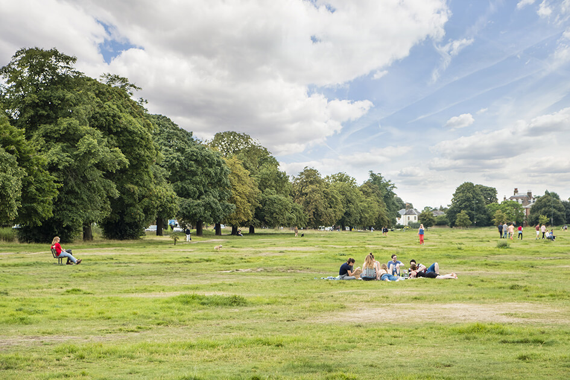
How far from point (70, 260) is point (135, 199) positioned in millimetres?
21435

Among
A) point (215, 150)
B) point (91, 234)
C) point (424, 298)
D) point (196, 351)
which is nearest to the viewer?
point (196, 351)

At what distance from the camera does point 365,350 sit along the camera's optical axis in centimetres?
856

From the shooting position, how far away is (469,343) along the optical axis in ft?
29.8

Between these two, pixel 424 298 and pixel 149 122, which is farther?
pixel 149 122

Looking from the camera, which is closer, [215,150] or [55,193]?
[55,193]

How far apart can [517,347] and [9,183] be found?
31.4 meters

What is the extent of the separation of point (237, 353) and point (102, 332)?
139 inches

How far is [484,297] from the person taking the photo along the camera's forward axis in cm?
1470

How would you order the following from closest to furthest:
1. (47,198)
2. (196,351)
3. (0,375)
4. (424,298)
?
(0,375) < (196,351) < (424,298) < (47,198)

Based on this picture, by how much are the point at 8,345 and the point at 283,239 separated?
53.1 metres

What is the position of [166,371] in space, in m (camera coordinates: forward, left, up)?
(7.29, 1.70, -2.61)

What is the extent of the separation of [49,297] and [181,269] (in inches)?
366

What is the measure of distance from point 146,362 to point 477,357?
521 centimetres

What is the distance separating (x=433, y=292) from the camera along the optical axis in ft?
52.4

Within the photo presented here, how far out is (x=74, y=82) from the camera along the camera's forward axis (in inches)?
1658

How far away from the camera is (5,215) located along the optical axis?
33719 millimetres

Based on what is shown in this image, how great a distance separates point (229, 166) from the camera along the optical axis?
73.9m

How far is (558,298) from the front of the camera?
47.0 ft

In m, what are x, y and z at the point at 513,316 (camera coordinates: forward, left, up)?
(11.77, -5.31, -2.94)

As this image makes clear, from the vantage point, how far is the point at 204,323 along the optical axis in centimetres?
1145

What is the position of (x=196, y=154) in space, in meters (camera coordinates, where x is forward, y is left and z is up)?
(61.84, 10.83, 4.31)
